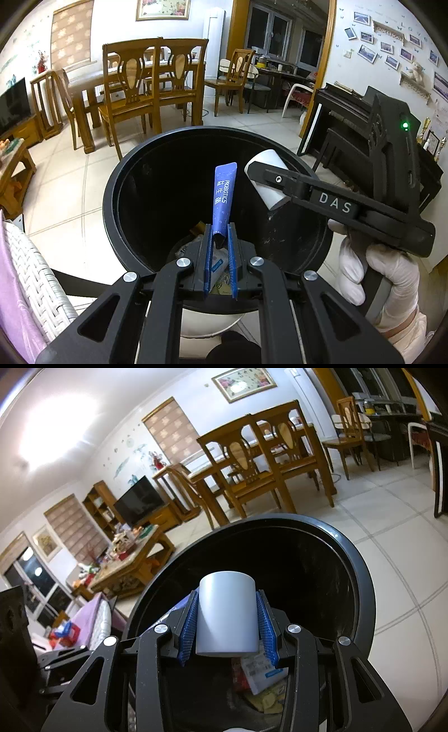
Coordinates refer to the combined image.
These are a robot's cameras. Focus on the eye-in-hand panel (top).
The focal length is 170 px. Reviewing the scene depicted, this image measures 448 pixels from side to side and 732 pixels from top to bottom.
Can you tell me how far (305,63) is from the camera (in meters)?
3.51

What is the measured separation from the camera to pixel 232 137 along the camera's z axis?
28.5 cm

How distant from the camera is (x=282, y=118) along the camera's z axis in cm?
254.7

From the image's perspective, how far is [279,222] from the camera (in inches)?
10.44

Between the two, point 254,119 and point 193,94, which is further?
point 254,119

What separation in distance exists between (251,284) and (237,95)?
3139 mm

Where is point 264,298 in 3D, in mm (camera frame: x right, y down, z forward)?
(17, 43, 56)

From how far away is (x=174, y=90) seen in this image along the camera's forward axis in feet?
4.30

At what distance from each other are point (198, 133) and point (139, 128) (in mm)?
1851

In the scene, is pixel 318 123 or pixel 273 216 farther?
pixel 318 123

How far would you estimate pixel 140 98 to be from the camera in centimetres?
113.2

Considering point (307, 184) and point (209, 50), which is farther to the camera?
point (209, 50)

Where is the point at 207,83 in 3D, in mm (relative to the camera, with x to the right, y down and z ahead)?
(-176, -1413, 2061)

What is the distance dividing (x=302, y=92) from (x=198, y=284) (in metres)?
3.15

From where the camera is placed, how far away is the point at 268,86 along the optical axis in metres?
2.39

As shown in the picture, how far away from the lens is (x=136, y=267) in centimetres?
10.6

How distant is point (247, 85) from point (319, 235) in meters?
2.61
